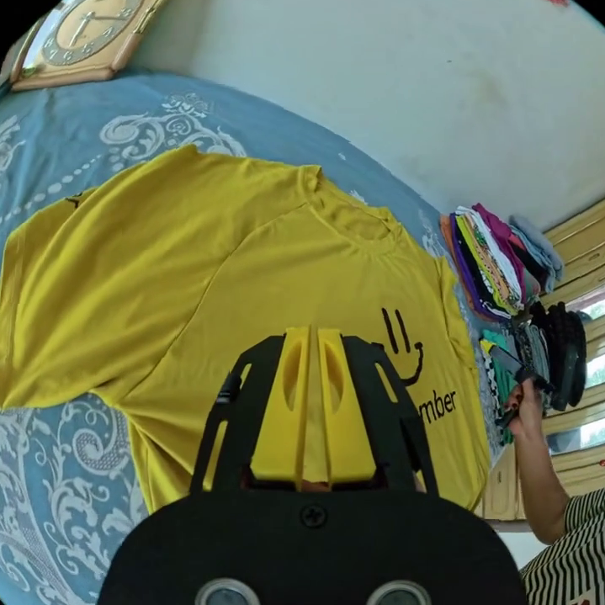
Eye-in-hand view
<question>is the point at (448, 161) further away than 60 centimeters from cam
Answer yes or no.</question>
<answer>Yes.</answer>
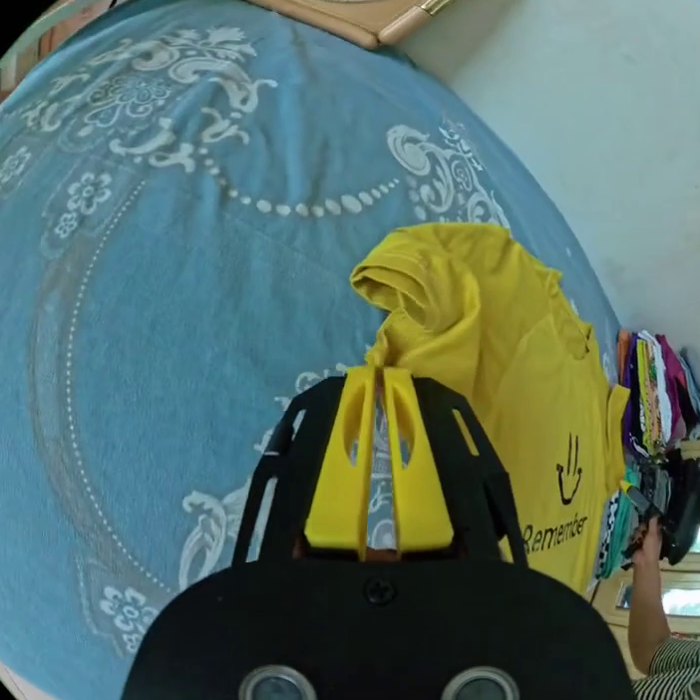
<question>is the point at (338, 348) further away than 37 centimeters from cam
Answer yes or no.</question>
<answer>No.</answer>
